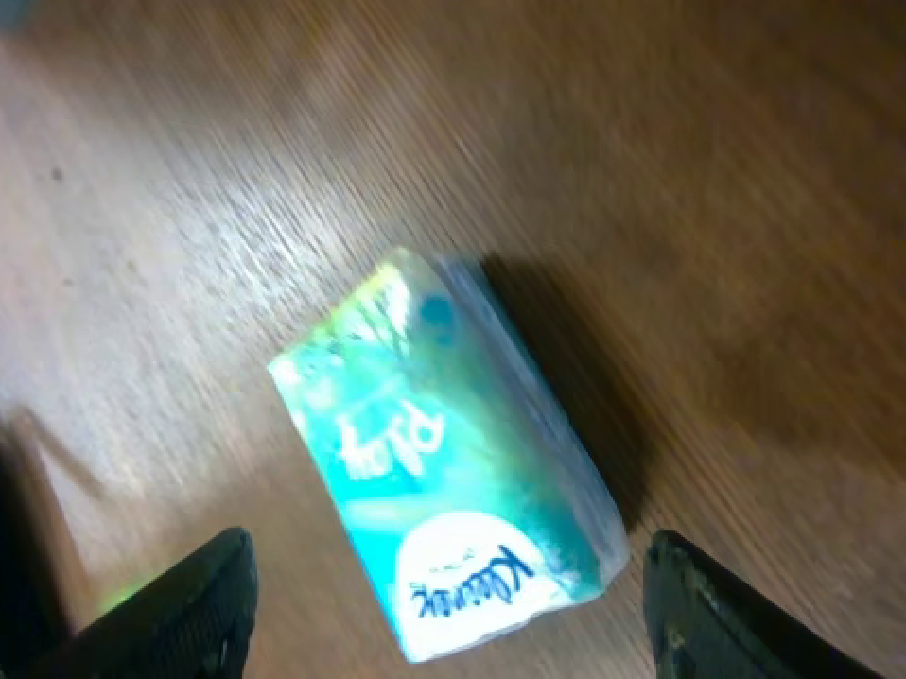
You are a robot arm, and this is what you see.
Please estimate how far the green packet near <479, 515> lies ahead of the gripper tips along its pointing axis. 2.1cm.
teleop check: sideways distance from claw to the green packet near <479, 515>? 0.6cm to the right.
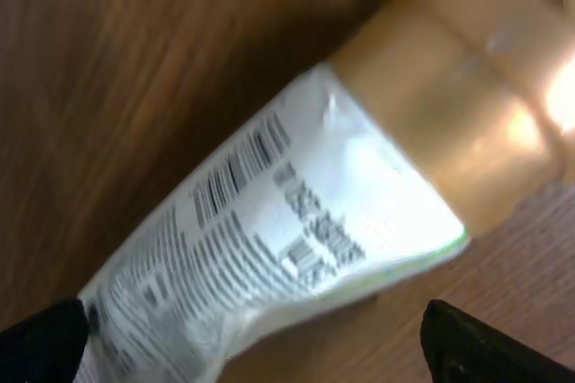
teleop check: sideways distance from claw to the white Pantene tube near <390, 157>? 2.7cm to the right.
